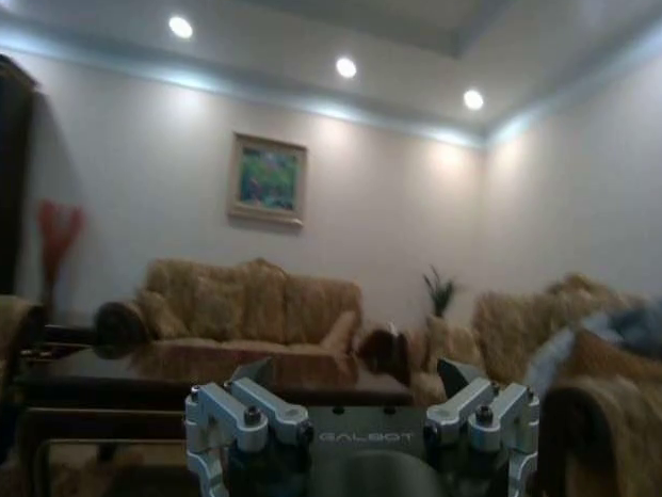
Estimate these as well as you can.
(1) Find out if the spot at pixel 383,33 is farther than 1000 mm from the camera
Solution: yes
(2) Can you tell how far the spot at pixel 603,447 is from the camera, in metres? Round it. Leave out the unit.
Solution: 1.16
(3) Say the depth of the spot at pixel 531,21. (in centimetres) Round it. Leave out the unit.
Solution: 267
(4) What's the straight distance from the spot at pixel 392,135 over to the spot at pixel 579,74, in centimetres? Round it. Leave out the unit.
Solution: 180
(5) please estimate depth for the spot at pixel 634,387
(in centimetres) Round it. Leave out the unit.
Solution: 125
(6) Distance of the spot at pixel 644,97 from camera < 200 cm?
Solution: no
